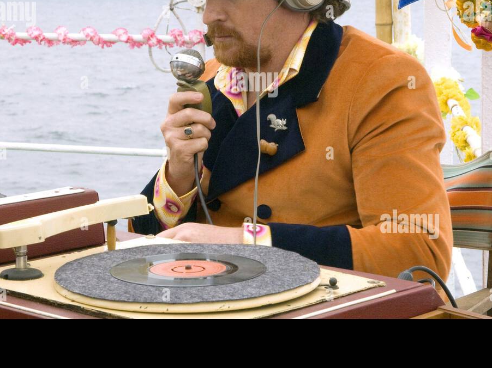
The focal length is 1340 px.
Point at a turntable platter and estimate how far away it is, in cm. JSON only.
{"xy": [186, 277], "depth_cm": 151.1}
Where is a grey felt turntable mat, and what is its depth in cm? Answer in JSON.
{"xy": [120, 290], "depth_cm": 147.0}
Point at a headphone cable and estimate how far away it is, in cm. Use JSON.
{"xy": [258, 120], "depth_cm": 199.9}
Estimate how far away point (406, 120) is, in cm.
207.2
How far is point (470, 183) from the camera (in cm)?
236.2
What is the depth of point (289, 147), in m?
2.116
